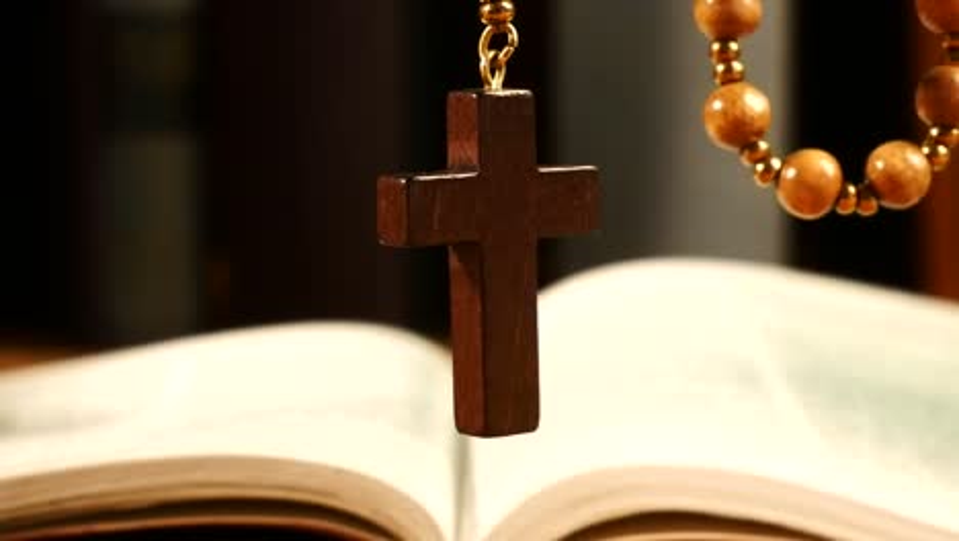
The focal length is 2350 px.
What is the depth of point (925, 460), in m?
0.27
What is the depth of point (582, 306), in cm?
35.4
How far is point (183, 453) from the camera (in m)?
0.27
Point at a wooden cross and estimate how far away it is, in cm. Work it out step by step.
Position in the image: (488, 246)
Edge pixels: (480, 91), (496, 435)
Apparent size = sqrt((496 - 480)^2 + (435 - 91)^2) = 344 px
Physical size: about 4.0 cm
Distance = focal length * physical size / apparent size = 2350 * 4.0 / 344 = 27.3 cm
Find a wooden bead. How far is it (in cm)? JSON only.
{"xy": [810, 183], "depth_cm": 28.7}
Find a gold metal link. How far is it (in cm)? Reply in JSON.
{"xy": [496, 56], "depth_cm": 27.6}
